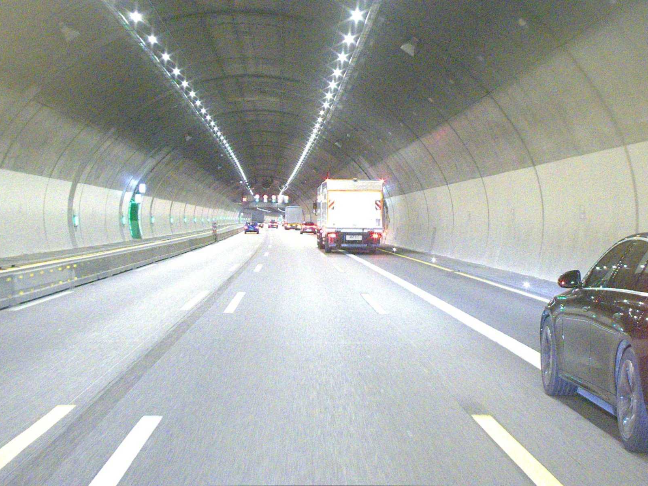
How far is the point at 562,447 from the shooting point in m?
9.46

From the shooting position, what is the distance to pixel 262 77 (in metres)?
65.9

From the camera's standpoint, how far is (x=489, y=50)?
34073 mm

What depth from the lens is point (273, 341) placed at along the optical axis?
56.6ft

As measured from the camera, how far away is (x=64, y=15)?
1457 inches

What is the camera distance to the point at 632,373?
902cm

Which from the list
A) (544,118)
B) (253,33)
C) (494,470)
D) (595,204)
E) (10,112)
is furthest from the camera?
(253,33)

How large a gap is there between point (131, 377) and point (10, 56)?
25523 millimetres

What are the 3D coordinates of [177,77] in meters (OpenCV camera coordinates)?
(-6.20, -6.95, 58.81)

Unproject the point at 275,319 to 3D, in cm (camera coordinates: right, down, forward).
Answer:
(-73, 114, 2084)

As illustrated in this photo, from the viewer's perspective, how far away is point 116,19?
134 feet

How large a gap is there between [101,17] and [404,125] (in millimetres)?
24587

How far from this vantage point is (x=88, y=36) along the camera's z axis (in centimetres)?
3949

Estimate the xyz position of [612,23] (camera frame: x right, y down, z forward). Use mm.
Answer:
(4951, -3748, 23854)

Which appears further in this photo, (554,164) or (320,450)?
(554,164)

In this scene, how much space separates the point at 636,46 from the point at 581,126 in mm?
7574

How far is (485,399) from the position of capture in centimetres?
1183

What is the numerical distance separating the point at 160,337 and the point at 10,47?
2093 cm

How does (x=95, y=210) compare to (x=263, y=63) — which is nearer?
(x=263, y=63)

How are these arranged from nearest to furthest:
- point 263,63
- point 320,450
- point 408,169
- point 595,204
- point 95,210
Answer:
point 320,450
point 595,204
point 263,63
point 95,210
point 408,169

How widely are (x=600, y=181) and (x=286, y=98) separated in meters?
46.8

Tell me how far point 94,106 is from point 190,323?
34.7 metres

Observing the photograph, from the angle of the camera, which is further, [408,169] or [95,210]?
[408,169]
